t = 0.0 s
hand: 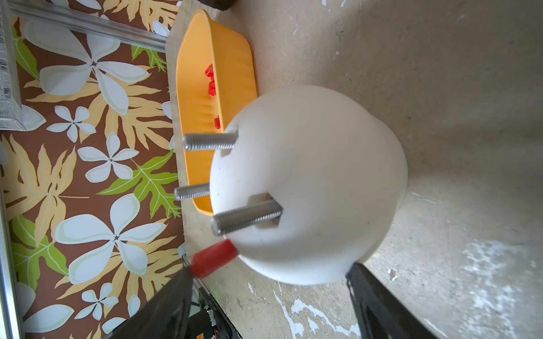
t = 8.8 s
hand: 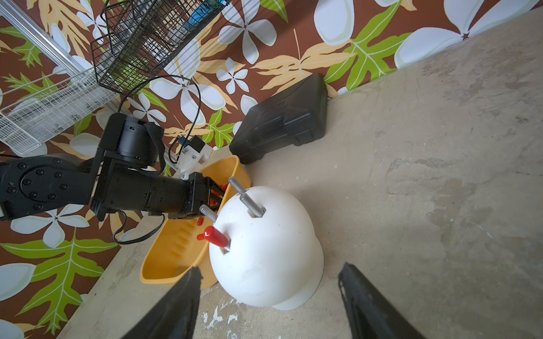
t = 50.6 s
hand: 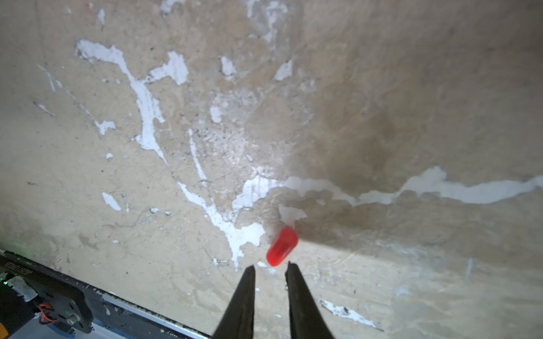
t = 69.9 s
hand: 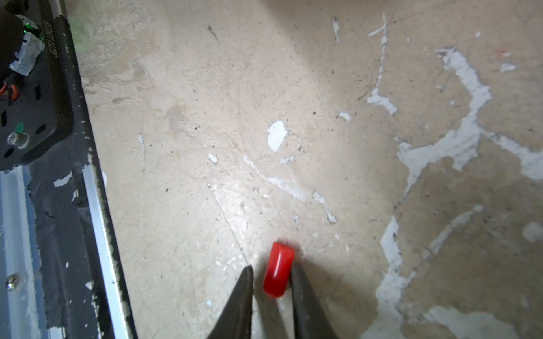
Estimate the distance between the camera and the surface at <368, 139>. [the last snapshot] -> Around 10.2 centimeters.
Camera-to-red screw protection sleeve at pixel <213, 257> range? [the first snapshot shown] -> Around 9.7 centimeters.
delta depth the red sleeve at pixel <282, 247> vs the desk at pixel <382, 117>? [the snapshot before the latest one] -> Around 3.1 centimeters.
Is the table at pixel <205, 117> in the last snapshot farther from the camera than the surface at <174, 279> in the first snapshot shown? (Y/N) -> Y.
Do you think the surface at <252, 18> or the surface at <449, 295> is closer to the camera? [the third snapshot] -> The surface at <252, 18>.
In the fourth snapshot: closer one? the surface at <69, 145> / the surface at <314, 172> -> The surface at <314, 172>.
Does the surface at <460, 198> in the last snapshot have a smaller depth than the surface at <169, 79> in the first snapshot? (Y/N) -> Y.
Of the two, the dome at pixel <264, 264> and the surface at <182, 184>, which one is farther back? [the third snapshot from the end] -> The surface at <182, 184>.
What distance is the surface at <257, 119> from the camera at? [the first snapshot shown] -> Around 9.4 centimeters.
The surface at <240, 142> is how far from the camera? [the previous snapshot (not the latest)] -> Around 10.0 centimeters.
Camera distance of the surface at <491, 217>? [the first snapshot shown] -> Around 10.6 centimeters.
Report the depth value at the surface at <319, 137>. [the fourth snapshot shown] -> Around 10.8 centimeters.
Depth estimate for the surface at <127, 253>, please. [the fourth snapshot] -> Around 12.5 centimeters.
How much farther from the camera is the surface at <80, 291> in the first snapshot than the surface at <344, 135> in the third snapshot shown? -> 47.0 centimeters.
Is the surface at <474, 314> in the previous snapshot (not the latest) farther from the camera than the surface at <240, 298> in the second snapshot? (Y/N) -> N.
